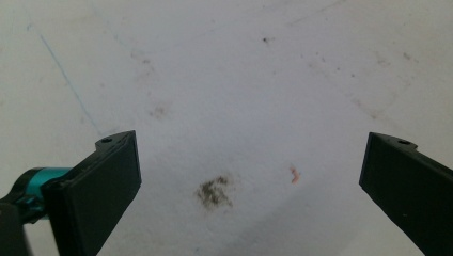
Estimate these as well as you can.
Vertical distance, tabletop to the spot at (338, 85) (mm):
0
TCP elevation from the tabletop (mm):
47
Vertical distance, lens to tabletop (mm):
147
